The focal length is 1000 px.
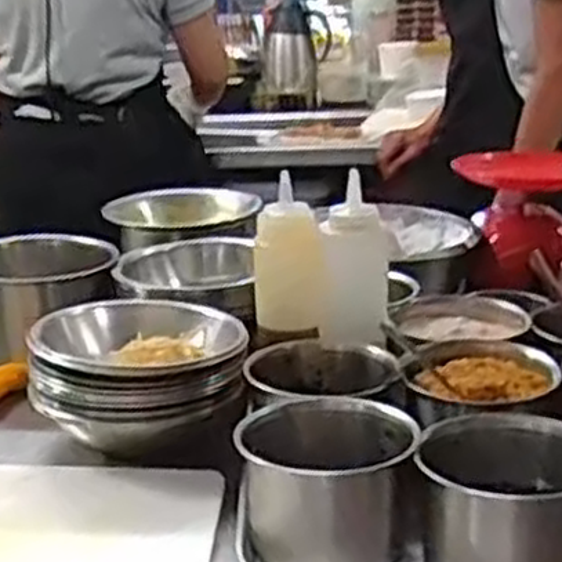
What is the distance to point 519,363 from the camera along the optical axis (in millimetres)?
762

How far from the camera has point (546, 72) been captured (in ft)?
5.698

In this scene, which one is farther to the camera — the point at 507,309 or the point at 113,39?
the point at 113,39

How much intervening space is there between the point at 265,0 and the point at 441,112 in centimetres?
82.9

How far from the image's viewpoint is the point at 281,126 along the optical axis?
2.221 m

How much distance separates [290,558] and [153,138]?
1326 millimetres

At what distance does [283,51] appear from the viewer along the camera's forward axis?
2551 mm

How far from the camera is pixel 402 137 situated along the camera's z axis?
199.9cm

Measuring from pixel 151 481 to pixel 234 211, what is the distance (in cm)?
49.4

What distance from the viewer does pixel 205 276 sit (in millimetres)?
1024

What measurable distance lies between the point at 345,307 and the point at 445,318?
11.5cm

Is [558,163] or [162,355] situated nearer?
[162,355]

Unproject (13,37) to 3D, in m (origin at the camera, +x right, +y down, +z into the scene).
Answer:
(-0.450, -0.401, 1.757)

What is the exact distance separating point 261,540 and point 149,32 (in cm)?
130.8

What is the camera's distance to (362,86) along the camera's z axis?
2.520 meters

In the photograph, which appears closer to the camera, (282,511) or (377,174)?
(282,511)

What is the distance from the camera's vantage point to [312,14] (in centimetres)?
259.8

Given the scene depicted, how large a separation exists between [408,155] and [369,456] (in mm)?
1363

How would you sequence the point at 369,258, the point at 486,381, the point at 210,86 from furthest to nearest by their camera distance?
the point at 210,86, the point at 369,258, the point at 486,381

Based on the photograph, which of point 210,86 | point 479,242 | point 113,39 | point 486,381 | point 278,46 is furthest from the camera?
point 278,46

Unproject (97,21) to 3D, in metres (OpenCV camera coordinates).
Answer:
(-0.306, -0.424, 1.746)

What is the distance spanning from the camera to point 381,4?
105.62 inches

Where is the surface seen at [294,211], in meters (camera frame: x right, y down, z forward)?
(0.011, -0.054, 0.835)
